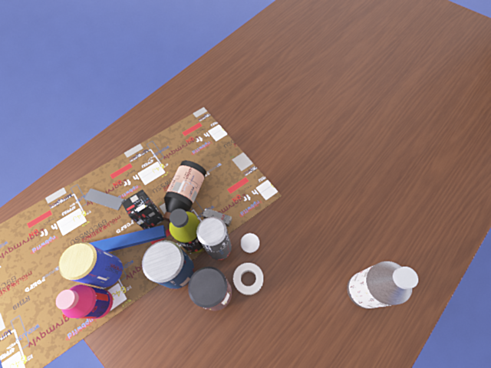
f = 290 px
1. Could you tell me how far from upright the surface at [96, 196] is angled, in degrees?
90 degrees.
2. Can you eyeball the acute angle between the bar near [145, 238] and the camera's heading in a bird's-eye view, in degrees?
79 degrees.
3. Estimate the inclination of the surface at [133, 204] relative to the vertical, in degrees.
90 degrees.
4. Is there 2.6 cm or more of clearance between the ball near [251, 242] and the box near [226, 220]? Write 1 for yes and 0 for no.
1
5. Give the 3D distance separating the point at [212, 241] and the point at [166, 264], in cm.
9.3 cm.
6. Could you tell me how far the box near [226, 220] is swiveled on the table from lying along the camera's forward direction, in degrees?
67 degrees.
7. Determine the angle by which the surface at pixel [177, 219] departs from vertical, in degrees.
90 degrees.
